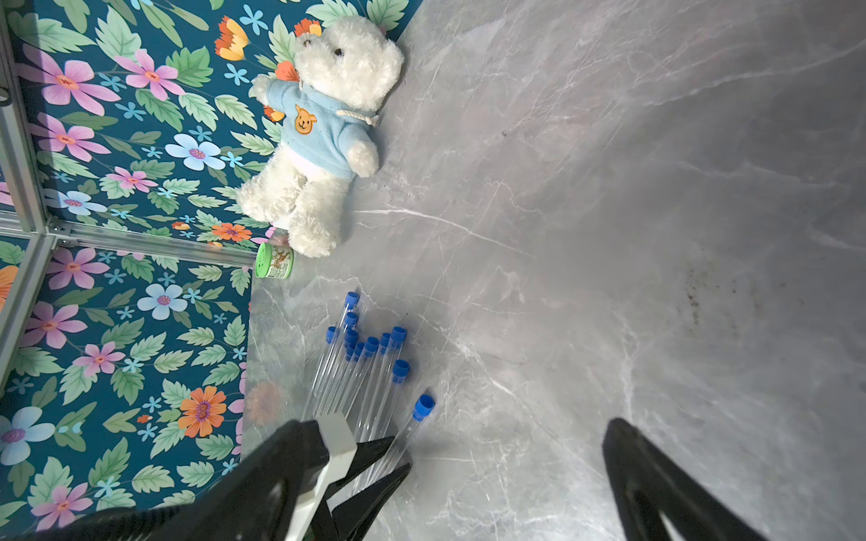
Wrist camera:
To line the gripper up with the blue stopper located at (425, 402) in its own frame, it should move 21 mm to the left and 145 mm down.
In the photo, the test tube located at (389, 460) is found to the left of the gripper.
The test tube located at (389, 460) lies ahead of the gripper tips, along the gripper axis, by 132 mm.
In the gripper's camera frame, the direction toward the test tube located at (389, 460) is down.
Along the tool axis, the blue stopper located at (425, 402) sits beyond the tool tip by 135 mm.
